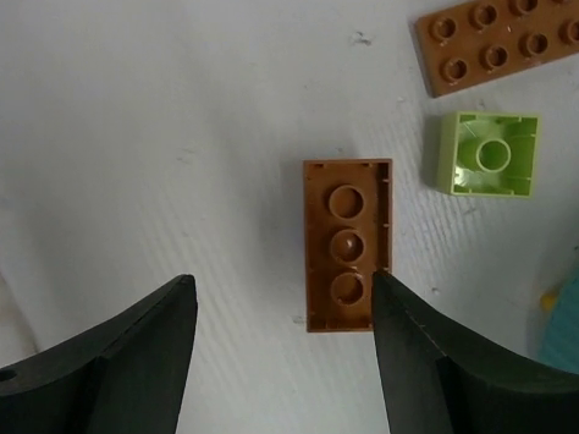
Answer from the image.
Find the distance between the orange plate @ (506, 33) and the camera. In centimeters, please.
Around 18.4 cm

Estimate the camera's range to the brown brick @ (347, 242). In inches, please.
Around 7.0 in

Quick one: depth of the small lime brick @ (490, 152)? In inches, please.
Around 7.2 in

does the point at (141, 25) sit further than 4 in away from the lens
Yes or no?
Yes

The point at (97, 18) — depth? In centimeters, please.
Around 19.7 cm

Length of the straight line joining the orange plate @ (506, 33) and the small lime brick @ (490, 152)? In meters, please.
Around 0.046 m

